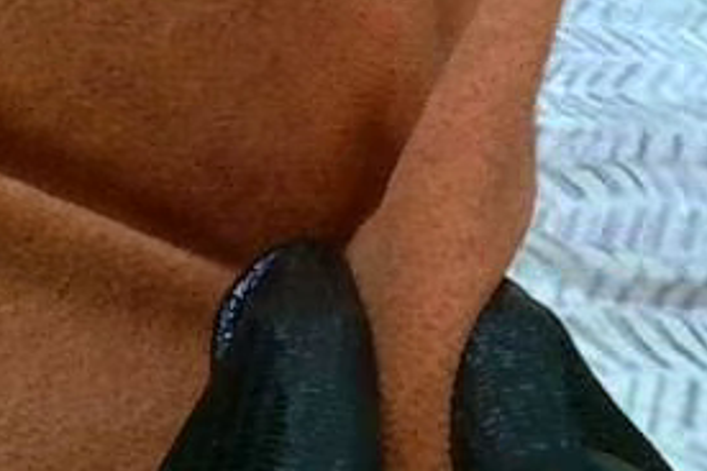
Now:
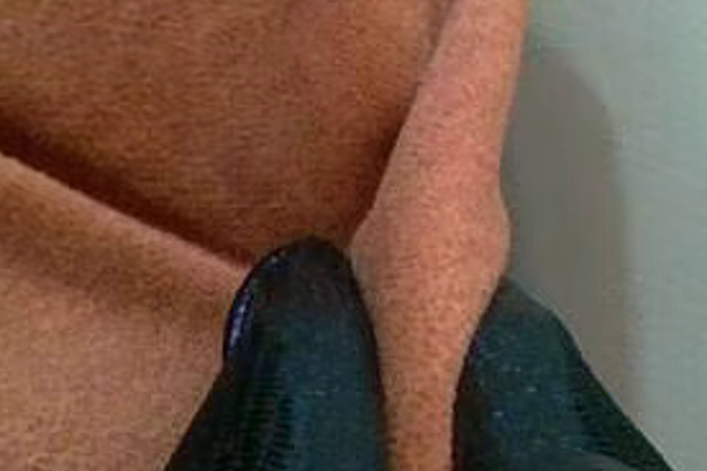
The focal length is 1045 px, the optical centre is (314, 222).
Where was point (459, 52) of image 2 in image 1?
moved
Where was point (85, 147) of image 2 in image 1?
moved
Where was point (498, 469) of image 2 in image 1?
on the gripper
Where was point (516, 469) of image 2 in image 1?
on the gripper
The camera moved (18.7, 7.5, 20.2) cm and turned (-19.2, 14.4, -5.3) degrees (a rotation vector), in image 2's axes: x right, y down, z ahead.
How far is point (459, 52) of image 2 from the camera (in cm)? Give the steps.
Same point in image 1: it moved, so can't triangulate
Depth by eye: about 9.3 cm
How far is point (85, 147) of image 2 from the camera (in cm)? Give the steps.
Same point in image 1: it moved, so can't triangulate
Depth by eye: about 8.9 cm
